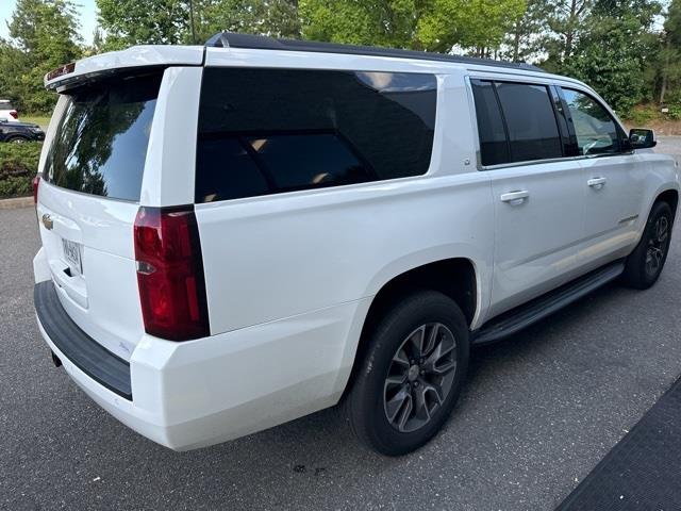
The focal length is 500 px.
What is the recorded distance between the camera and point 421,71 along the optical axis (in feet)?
8.14

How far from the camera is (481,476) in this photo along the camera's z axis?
2385 millimetres

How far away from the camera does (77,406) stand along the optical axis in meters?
2.99

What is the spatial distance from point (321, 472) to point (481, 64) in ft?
7.88

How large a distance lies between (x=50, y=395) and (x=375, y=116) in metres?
2.59

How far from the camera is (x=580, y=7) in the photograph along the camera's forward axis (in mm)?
34469

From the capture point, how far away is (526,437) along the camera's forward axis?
266cm

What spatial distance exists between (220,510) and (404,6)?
15741 mm

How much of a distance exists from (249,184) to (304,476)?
57.7 inches

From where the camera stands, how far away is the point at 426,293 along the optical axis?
8.18 ft

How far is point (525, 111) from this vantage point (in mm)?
3127

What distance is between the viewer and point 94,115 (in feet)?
7.23

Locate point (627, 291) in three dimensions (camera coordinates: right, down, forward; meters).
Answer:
(2.71, 0.34, 4.73)

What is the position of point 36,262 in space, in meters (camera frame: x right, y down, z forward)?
(-1.79, 0.04, 2.95)

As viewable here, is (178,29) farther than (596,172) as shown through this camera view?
Yes

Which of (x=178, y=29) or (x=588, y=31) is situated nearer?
(x=178, y=29)

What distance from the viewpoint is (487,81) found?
112 inches

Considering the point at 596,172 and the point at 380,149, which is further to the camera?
the point at 596,172

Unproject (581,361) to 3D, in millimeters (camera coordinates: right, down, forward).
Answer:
(1652, 726, 3436)

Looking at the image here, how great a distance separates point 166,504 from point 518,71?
3.11 meters

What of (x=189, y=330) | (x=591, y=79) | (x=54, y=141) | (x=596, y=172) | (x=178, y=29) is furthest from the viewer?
(x=591, y=79)

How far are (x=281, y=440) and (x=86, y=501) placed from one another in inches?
37.1

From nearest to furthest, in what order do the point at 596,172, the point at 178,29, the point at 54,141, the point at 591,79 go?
the point at 54,141, the point at 596,172, the point at 178,29, the point at 591,79
